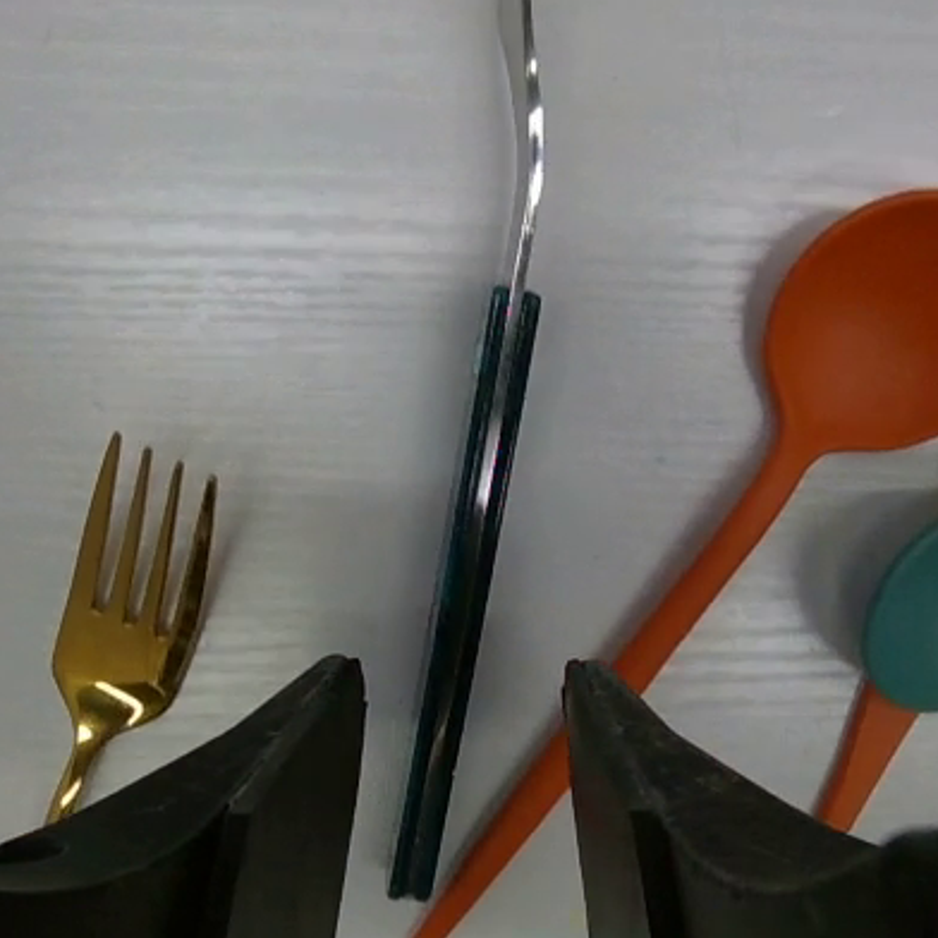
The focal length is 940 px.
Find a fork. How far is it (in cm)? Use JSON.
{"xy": [118, 659], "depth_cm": 17.0}
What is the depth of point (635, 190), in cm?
15.6
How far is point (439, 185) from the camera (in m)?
0.15
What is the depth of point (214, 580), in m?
0.17
